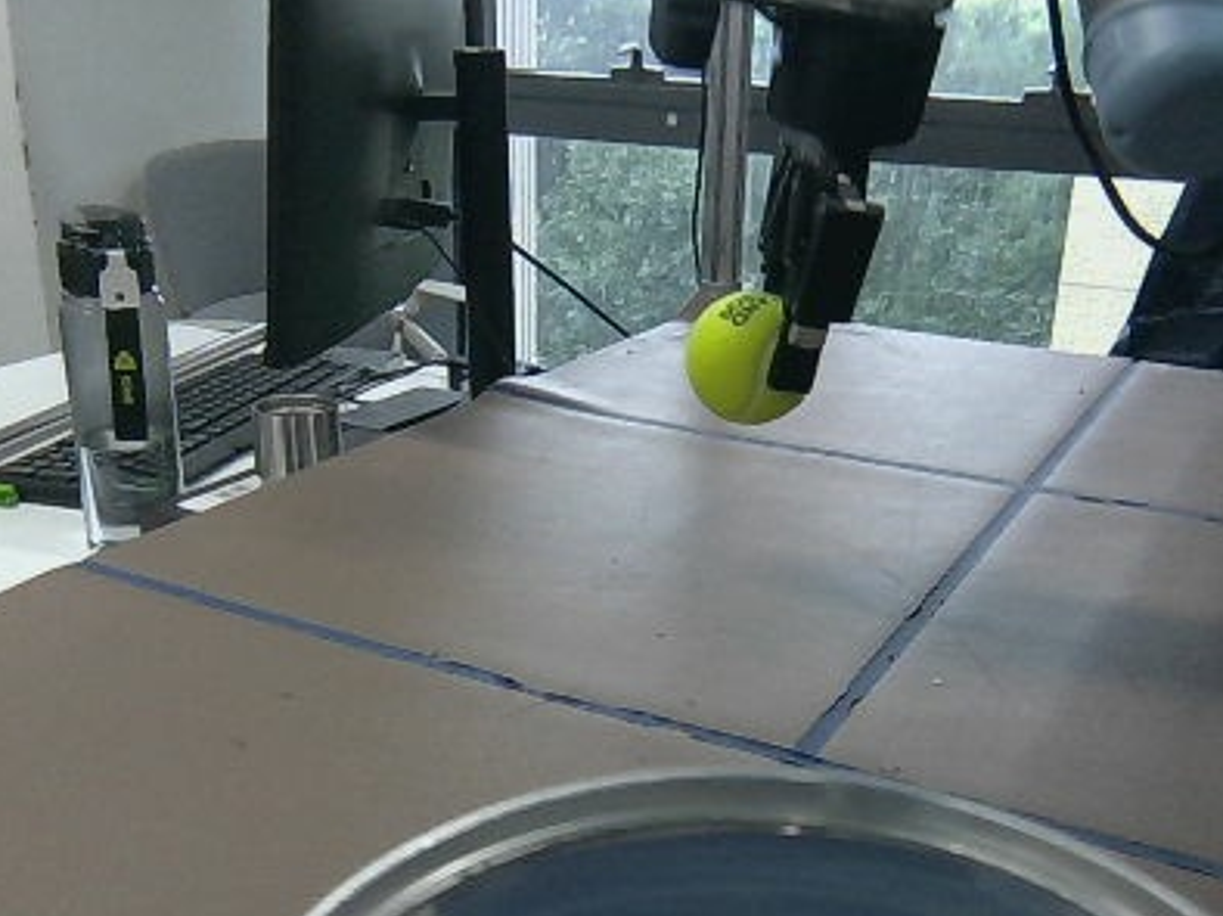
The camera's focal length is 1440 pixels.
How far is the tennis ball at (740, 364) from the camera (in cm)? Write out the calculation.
Real size ≈ 6.4 cm
Edge pixels: (726, 295), (752, 423)
Apparent size = √((752 - 726)² + (423 - 295)²) = 131 px
Depth = focal length · real size / apparent size = 1440 · 6.4 / 131 = 70.4 cm
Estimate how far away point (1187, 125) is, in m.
0.57
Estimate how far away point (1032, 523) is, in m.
0.84
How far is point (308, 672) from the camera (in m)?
0.64
